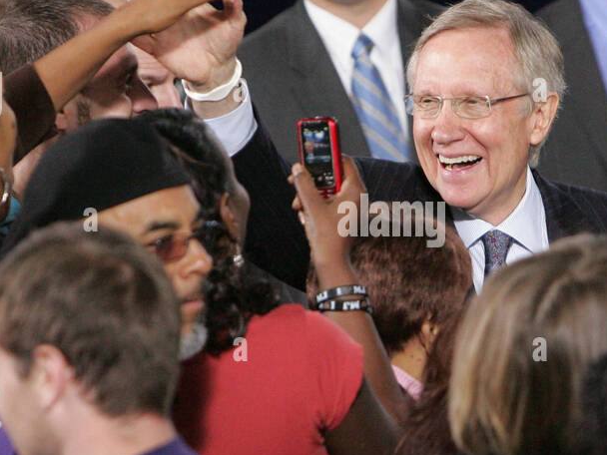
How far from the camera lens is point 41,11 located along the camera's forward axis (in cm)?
388

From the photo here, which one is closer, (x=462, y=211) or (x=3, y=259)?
(x=3, y=259)

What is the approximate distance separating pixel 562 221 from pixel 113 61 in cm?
103

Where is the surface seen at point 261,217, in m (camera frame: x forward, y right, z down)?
(3.58, -0.08, -0.02)

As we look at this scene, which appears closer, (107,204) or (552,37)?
(107,204)

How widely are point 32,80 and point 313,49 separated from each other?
122 centimetres

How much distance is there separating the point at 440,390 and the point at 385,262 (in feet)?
2.30

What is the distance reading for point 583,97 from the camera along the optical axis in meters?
4.56

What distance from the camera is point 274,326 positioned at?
2.76 metres

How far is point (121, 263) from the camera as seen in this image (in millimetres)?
2139

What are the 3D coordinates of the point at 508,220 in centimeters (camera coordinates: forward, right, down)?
(376, 43, -2)

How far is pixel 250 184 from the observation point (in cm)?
356

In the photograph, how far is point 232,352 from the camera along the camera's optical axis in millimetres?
2726

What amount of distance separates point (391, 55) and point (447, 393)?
2210mm

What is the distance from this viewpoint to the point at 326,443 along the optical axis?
280 cm

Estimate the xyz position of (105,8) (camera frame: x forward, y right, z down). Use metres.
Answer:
(3.95, -0.43, -0.47)

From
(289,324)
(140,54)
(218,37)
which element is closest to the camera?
(289,324)

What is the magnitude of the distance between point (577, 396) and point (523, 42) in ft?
5.79

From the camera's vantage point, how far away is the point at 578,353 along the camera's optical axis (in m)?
2.21

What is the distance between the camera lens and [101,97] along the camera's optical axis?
3910 millimetres

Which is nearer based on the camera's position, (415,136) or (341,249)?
(341,249)

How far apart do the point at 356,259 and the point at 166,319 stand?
3.87ft

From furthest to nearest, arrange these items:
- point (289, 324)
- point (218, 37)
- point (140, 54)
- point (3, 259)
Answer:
point (140, 54)
point (218, 37)
point (289, 324)
point (3, 259)
